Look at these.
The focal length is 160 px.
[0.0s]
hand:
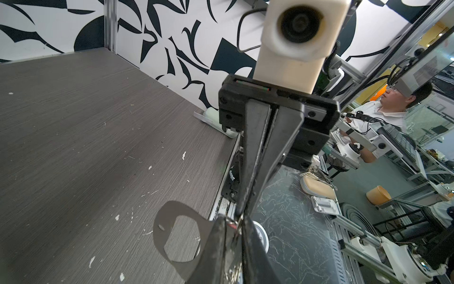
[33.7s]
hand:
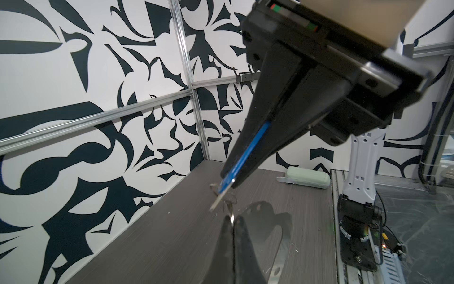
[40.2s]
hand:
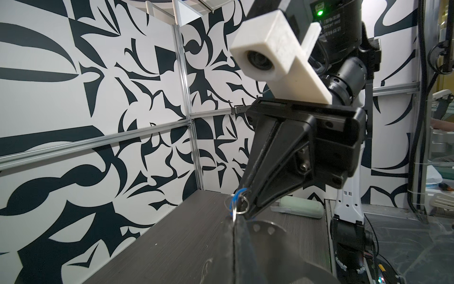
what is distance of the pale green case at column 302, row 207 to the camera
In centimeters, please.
66.3 centimeters
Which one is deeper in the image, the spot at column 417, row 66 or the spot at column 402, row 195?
the spot at column 402, row 195
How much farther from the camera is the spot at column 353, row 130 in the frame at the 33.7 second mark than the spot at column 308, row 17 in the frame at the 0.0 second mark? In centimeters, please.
3.6 centimeters
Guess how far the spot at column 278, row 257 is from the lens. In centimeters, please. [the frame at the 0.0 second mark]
45.4 centimeters
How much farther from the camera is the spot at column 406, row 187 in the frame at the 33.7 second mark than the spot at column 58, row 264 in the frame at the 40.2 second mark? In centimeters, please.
9.3 centimeters
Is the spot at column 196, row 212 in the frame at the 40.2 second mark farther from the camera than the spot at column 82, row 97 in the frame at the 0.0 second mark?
yep
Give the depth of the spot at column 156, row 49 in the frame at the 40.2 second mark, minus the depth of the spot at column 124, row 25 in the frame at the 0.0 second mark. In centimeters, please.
10.9 centimeters
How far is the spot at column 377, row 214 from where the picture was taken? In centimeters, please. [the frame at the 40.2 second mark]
60.7 centimeters
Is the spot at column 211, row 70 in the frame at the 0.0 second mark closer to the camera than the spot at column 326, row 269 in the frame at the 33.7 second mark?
nope
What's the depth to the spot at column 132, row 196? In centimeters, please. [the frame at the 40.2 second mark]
69.3 centimeters
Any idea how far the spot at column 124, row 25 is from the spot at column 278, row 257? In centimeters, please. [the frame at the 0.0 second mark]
103.6 centimeters
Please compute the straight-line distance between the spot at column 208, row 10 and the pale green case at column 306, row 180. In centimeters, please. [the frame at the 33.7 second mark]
85.6 centimeters
